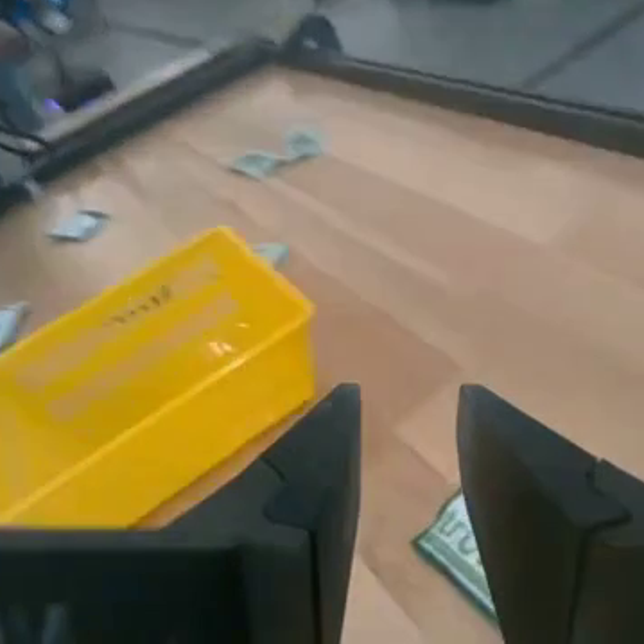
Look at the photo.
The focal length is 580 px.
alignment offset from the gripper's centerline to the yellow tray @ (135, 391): 13.8 cm left / 9.8 cm down
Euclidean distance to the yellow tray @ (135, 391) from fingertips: 25.9 cm
